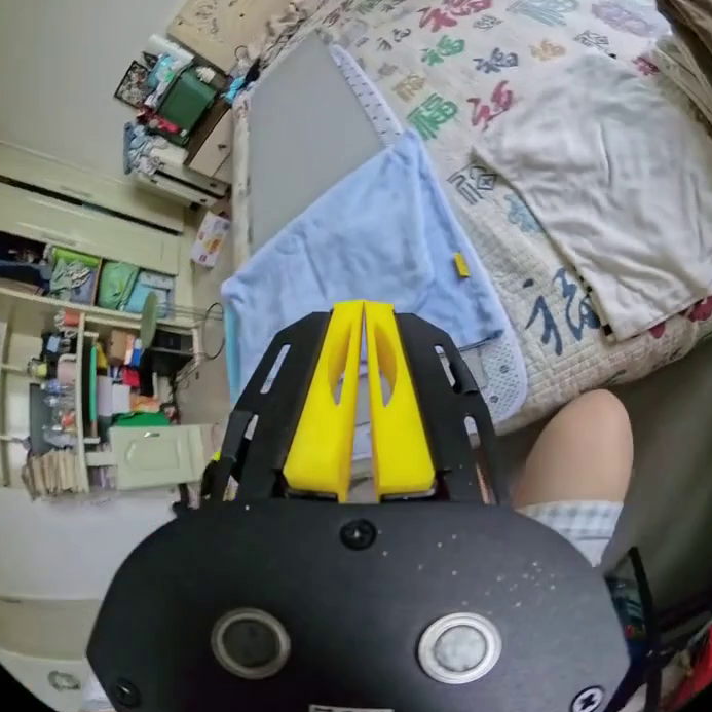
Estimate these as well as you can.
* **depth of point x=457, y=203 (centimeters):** 45.9
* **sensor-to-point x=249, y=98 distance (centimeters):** 116.8
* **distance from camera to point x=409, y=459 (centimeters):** 6.7
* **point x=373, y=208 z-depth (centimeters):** 51.4
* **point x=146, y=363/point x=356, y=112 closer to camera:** point x=356, y=112
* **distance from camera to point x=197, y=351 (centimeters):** 243.8
